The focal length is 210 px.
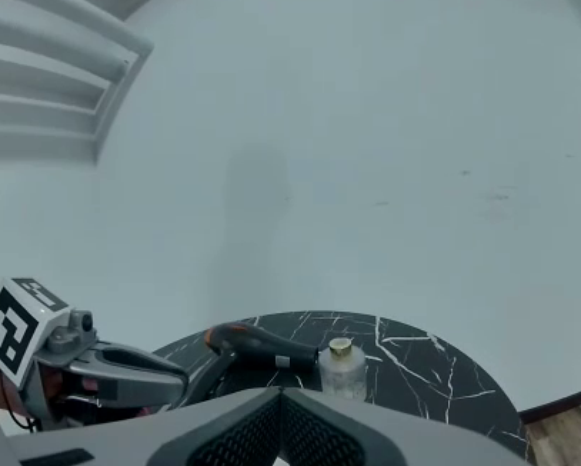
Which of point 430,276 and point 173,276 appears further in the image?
point 173,276

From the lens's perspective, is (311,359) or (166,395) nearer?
(166,395)

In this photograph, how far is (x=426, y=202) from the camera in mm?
582

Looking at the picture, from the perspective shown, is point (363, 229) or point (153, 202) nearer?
point (363, 229)

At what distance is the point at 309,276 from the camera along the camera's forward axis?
0.671 meters

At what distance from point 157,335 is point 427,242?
1143 mm

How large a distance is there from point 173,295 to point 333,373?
798 millimetres

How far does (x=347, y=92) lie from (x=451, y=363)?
764 mm

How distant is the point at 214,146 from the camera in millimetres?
761

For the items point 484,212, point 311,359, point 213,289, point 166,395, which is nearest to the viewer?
point 166,395

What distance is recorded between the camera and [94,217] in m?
0.932

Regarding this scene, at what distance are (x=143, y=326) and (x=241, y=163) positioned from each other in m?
0.863

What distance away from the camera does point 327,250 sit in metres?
0.657

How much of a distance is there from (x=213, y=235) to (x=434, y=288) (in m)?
0.760

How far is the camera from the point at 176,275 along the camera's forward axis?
0.803m

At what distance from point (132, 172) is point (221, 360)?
0.964 meters

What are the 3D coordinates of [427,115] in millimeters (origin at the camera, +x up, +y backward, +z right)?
(372, -574, 404)

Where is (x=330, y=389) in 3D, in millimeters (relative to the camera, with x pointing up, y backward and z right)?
(-208, -237, 56)

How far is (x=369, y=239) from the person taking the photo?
626 millimetres

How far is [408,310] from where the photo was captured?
1.934 ft

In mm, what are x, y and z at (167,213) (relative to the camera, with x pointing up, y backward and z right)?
(93, -813, -493)

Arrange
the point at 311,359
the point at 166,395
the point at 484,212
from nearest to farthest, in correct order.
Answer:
the point at 166,395, the point at 311,359, the point at 484,212

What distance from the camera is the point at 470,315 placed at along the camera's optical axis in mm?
535
